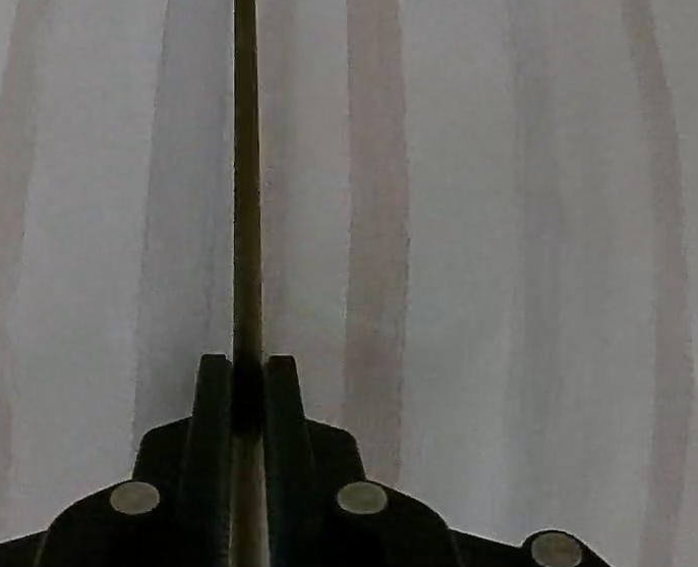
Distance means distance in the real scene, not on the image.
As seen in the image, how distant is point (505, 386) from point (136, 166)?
91mm

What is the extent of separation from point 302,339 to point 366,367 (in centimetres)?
1.4

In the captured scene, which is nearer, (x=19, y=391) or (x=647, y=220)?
(x=19, y=391)

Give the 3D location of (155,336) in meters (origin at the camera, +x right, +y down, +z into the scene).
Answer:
(-0.039, 0.011, 0.122)

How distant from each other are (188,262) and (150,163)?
23 mm

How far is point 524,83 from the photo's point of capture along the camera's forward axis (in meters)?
0.14

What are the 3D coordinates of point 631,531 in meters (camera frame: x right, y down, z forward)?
(0.068, 0.059, 0.130)

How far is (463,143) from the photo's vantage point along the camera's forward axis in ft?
0.44

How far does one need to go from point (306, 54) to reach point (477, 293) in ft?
0.21

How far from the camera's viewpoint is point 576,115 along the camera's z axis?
139 millimetres

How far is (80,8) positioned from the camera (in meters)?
0.13

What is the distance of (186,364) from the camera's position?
123 millimetres

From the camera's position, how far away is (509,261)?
5.24 inches

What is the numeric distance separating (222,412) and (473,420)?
0.06 meters

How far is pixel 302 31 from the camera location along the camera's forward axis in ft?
0.43

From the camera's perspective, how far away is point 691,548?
0.13 meters

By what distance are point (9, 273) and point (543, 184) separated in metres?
0.12

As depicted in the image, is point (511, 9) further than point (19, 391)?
Yes

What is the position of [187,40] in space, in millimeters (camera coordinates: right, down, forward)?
(-35, -54, 129)

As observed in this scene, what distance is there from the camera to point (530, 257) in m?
0.13
